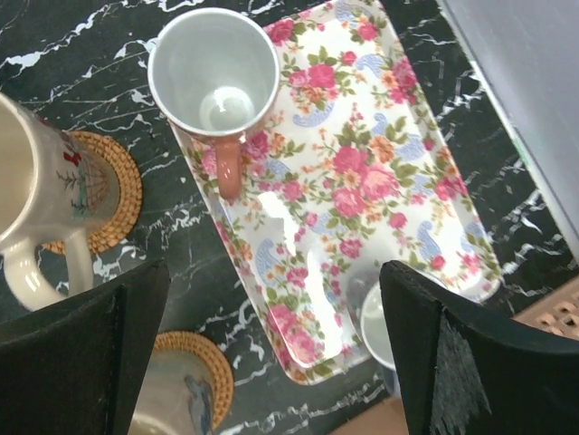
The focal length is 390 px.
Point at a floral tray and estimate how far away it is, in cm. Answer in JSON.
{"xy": [355, 201], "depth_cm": 35.2}
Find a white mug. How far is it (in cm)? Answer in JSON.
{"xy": [14, 190], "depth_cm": 26.8}
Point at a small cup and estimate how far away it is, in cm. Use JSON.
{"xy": [213, 59], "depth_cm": 28.6}
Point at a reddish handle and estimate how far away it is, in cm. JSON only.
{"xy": [226, 145], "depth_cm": 26.0}
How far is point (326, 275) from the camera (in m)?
0.349
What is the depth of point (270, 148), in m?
0.347
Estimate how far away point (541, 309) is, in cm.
36.0
